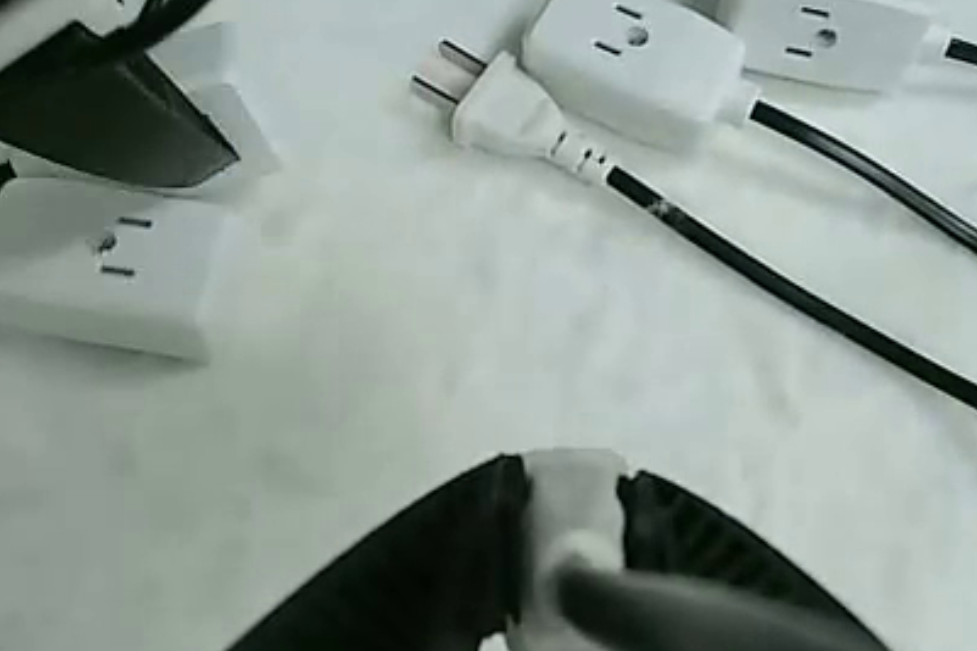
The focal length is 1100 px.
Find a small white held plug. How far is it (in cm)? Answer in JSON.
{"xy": [559, 591], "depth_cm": 11.3}
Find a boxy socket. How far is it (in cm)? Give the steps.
Position in the image: (627, 57)
Edges: (532, 23), (731, 102)
Apparent span = sqrt((731 - 532)^2 + (102 - 23)^2) = 214 px
Real span ≈ 5.0 cm
Depth = focal length * real span / apparent span = 1100 * 5.0 / 214 = 25.7 cm
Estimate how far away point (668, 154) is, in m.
0.274
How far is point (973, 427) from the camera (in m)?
0.257
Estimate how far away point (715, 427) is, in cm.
25.0
